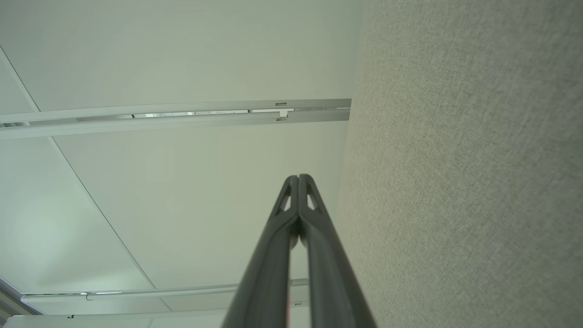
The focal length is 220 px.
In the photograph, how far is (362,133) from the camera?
332mm

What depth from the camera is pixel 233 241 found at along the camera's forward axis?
3.456 ft

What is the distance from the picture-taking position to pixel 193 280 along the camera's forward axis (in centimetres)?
121.1

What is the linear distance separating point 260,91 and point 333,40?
0.255 meters

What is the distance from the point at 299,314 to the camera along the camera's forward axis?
1191 mm

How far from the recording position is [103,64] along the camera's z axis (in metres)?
0.616

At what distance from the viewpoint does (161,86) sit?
66.2 centimetres

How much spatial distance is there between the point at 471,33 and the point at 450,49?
0.059ft

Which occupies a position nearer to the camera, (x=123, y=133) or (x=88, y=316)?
(x=123, y=133)

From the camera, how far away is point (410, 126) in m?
0.211

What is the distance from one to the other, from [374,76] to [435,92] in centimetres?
12.4

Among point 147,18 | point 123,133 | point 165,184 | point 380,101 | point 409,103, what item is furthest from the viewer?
point 165,184

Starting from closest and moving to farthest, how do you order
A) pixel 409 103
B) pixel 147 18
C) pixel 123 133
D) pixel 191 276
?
pixel 409 103 < pixel 147 18 < pixel 123 133 < pixel 191 276

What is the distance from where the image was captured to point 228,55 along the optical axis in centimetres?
63.0

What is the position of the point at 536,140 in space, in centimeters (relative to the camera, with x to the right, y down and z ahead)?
(12.3, -1.2, 10.8)

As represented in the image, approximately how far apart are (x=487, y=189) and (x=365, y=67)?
0.807 feet

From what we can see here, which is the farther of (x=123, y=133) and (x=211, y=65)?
(x=123, y=133)

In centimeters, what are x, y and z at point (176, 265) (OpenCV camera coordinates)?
(-57.0, 50.8, 111.6)

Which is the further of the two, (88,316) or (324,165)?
(88,316)

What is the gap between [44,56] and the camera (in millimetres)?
587

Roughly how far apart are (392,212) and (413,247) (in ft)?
0.140

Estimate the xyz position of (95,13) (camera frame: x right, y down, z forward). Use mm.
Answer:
(-499, -383, 548)

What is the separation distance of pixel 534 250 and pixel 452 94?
10.7 centimetres
